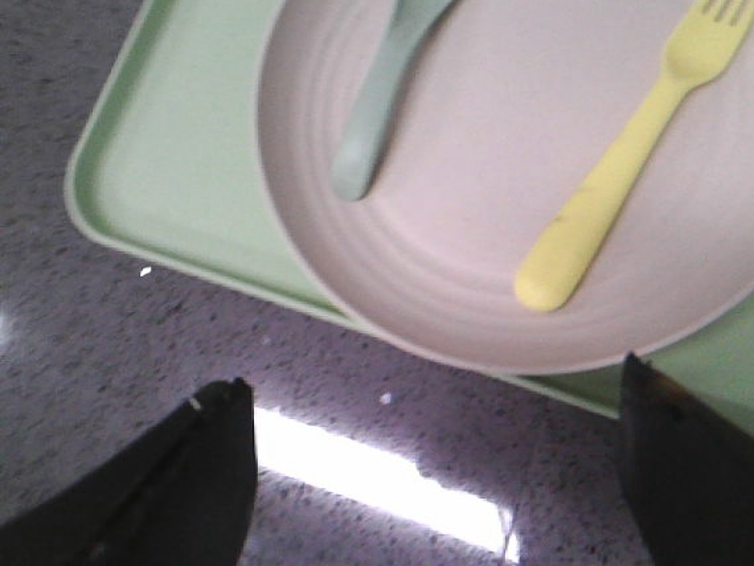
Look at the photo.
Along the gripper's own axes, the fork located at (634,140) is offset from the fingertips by 8.2 cm right, 1.8 cm up and 16.4 cm forward.
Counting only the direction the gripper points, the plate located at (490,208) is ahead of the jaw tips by 16.5 cm.
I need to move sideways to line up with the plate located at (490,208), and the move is 2.6 cm right.
